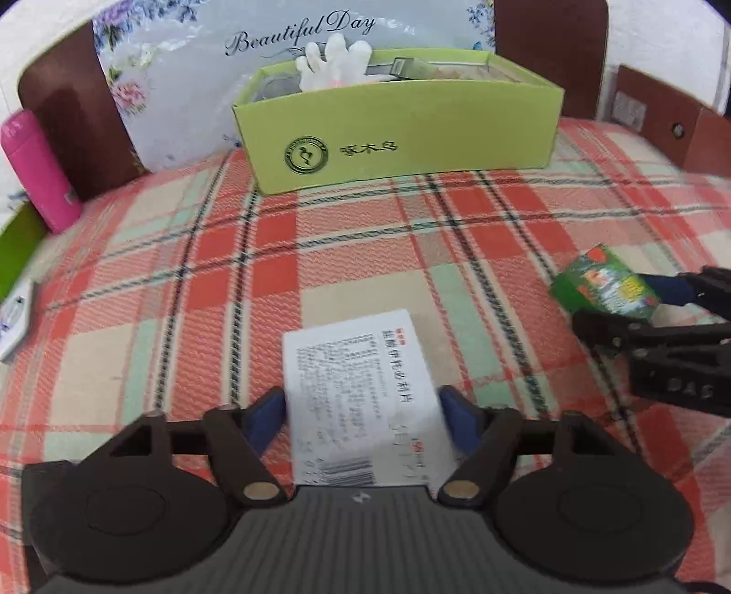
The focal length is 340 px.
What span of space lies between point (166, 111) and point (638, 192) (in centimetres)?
55.4

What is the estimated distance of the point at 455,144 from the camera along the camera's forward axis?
25.4 cm

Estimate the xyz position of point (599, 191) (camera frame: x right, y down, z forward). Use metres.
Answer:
(0.236, -0.116, 0.260)

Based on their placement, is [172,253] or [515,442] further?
[172,253]

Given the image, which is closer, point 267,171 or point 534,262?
point 534,262

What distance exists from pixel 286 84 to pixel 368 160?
171 mm

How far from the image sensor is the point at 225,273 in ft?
0.739

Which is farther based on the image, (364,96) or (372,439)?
(364,96)

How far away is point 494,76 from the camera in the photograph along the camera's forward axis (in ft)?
1.014

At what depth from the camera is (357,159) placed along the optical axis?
0.258 meters

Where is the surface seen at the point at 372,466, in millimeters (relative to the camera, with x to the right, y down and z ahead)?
(5, 63, 125)

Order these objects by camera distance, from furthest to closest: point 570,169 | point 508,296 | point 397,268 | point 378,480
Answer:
point 570,169 > point 397,268 > point 508,296 > point 378,480

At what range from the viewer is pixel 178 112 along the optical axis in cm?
32.0

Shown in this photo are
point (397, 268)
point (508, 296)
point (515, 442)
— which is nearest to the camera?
point (515, 442)

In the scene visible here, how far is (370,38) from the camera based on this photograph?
0.976 feet

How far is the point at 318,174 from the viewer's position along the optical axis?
0.871 feet

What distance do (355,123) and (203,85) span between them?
22.9cm

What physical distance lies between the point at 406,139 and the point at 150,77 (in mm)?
317

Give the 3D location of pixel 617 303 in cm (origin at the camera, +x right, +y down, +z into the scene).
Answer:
(15.2, -0.4, 15.9)

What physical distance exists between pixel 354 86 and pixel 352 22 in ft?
0.577

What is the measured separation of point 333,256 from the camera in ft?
0.735

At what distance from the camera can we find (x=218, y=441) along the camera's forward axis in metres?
0.078

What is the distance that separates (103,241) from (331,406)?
1.021 ft
